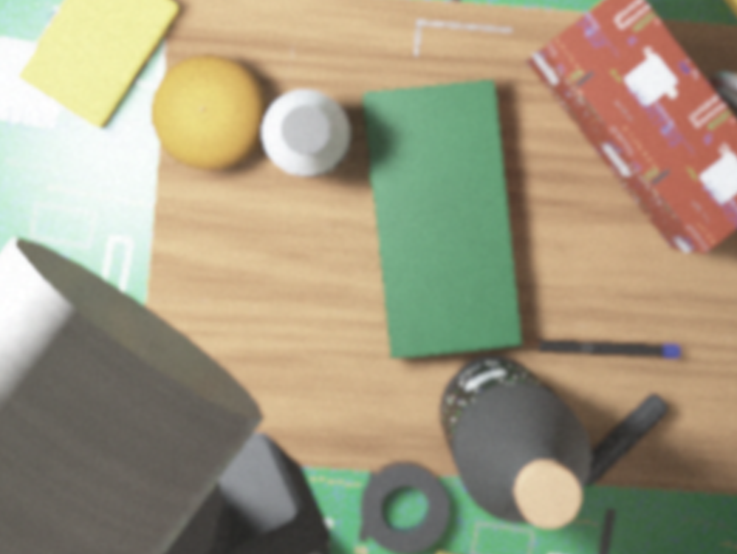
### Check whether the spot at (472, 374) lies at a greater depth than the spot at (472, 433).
yes

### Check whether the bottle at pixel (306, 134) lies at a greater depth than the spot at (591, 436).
no

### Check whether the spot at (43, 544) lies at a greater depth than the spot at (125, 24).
no

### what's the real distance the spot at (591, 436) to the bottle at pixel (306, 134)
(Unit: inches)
That's roughly 12.0 inches.

